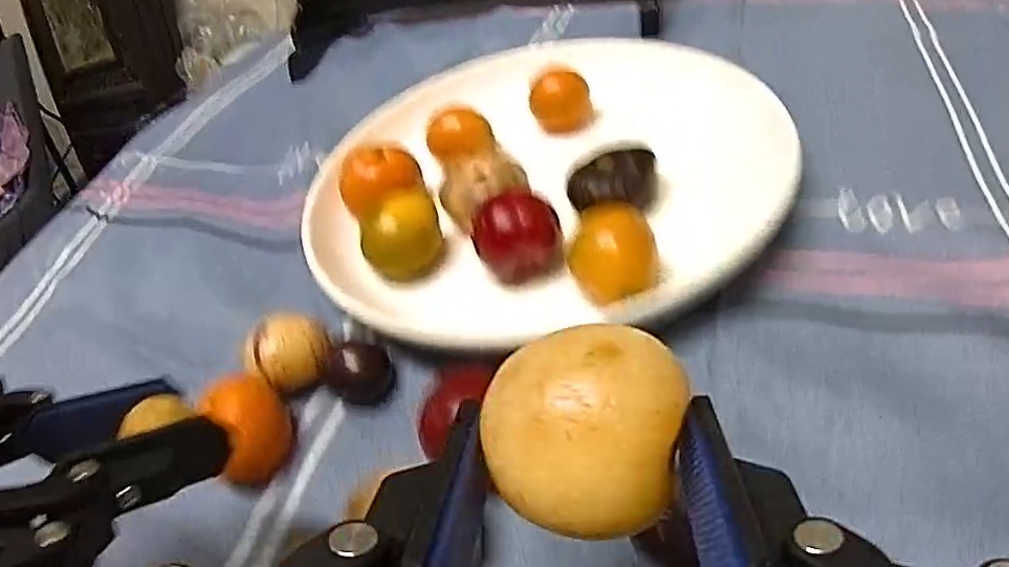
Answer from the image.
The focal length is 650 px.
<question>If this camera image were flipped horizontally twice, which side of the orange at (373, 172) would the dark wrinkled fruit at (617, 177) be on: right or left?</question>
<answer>right</answer>
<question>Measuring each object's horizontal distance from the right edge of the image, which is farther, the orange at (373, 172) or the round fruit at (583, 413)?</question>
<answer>the orange</answer>
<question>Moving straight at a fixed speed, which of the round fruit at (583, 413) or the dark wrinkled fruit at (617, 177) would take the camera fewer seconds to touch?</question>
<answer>the round fruit</answer>
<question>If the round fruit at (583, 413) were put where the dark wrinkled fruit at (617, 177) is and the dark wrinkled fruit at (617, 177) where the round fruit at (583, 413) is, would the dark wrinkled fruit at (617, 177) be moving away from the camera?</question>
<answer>no</answer>
